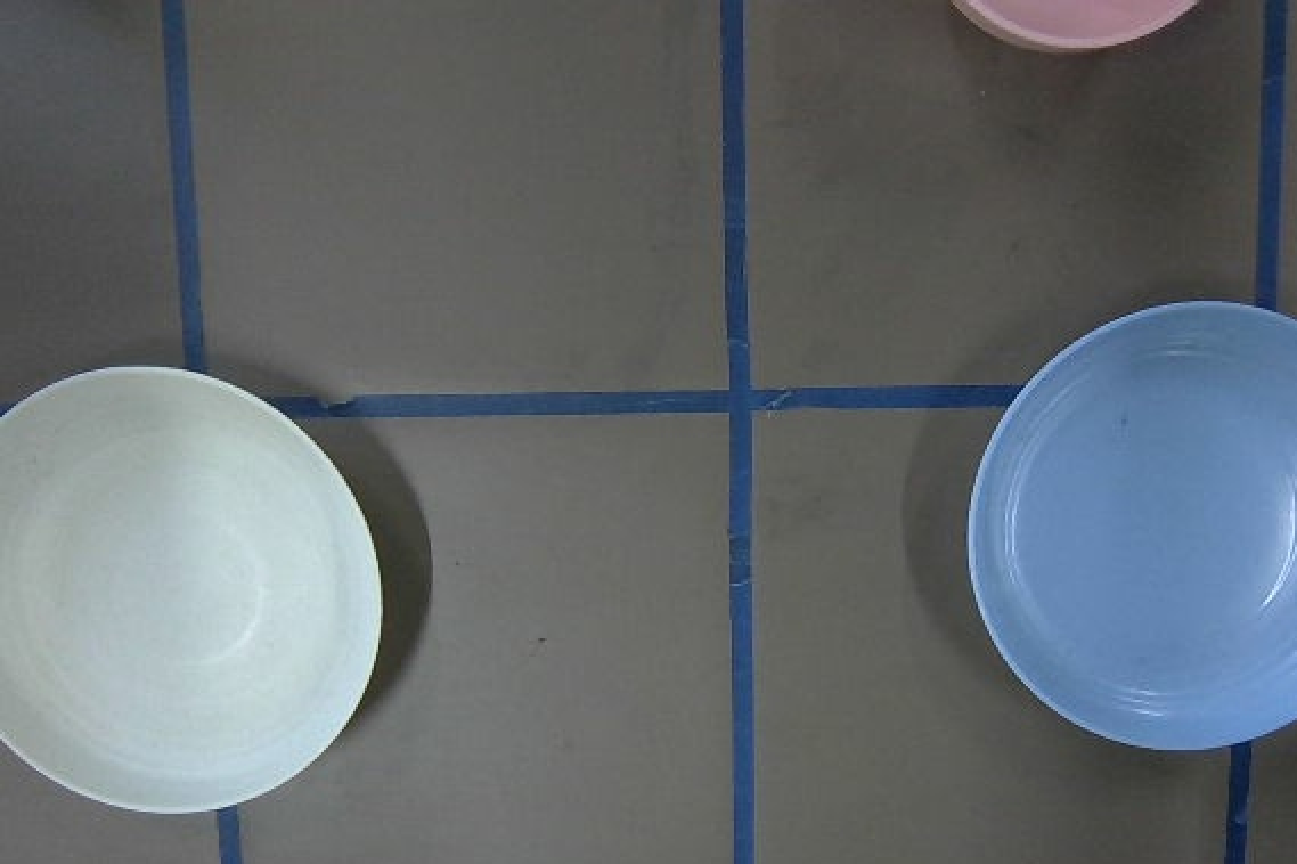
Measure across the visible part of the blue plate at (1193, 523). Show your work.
Real size ≈ 19.9 cm
Opposite edges: (1193, 304), (1193, 748)
Size in pixels = 748 - 304 = 444 px
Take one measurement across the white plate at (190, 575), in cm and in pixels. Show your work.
Real size ≈ 19.8 cm
Opposite edges: (190, 375), (190, 810)
Size in pixels = 810 - 375 = 435 px
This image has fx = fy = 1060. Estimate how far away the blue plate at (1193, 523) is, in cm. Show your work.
Depth = focal length × real size / size in pixels = 1060 × 19.9 / 444 = 47.5 cm
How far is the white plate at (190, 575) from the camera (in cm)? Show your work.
Depth = focal length × real size / size in pixels = 1060 × 19.8 / 435 = 48.2 cm
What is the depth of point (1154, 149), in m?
0.472
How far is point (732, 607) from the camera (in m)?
0.498
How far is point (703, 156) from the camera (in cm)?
47.2
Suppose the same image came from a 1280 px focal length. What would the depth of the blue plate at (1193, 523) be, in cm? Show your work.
Depth = focal length × real size / size in pixels = 1280 × 19.9 / 444 = 57.4 cm
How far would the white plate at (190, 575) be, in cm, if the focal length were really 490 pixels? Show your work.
Depth = focal length × real size / size in pixels = 490 × 19.8 / 435 = 22.3 cm
